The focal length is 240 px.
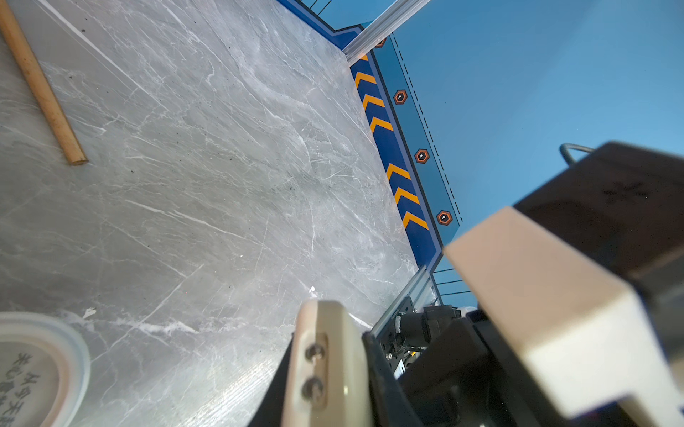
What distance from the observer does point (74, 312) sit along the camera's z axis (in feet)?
0.591

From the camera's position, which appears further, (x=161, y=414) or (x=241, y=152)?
(x=241, y=152)

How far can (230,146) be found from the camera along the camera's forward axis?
0.333 meters

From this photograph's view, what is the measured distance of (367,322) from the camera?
460 millimetres

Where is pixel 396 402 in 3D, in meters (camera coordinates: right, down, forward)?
(0.016, 0.046, 0.061)

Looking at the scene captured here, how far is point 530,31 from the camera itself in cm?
59.8

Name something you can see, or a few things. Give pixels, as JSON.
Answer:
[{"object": "white printed lid", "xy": [32, 369]}]

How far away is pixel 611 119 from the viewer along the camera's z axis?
54.0cm

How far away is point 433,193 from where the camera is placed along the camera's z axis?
76.8cm

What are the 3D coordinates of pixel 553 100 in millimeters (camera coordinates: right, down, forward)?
(543, -250, 589)

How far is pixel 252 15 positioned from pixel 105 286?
1.616 feet

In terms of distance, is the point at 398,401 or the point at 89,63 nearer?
the point at 398,401

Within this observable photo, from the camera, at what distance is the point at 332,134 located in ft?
1.873

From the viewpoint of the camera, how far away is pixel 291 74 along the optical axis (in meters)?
0.509

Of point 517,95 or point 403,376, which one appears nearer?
point 403,376

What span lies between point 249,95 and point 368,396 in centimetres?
42.2

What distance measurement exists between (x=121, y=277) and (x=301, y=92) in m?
0.438

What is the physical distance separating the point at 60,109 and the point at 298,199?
276mm
